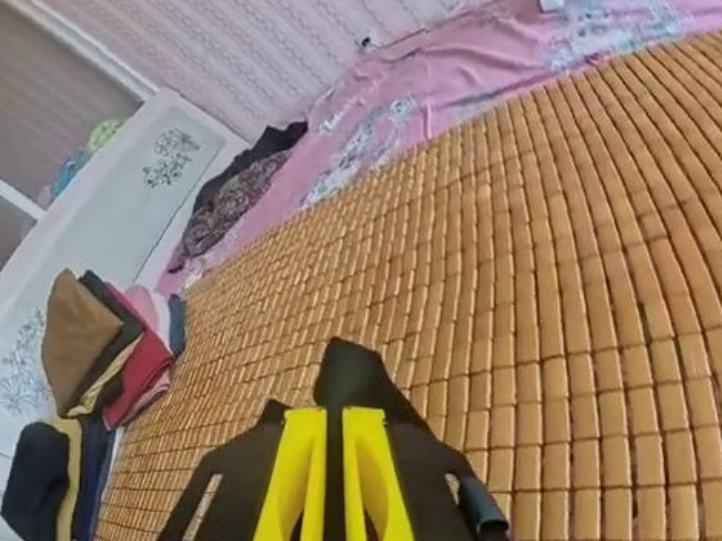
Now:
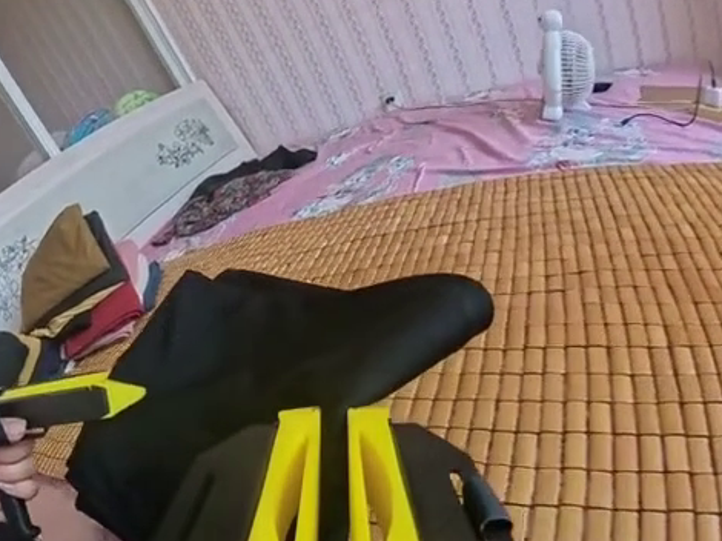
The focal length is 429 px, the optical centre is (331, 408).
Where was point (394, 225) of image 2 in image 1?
[418, 186]
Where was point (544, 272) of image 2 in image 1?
[633, 213]
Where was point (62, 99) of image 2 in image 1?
[36, 151]
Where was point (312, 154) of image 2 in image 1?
[303, 126]
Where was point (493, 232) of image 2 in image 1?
[546, 167]
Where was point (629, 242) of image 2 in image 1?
[721, 145]
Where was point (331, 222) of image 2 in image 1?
[344, 200]
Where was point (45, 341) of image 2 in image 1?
[83, 420]
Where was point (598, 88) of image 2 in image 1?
out of view
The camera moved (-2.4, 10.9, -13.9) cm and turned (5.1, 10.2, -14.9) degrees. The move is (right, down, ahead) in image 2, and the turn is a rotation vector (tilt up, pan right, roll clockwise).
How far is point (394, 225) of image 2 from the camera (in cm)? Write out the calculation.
Same point in image 1: (418, 186)
Lens distortion: too large to triangulate
Depth: about 89.4 cm
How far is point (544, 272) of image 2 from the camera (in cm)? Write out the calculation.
Same point in image 1: (633, 213)
Lens distortion: too large to triangulate
Depth: about 58.9 cm
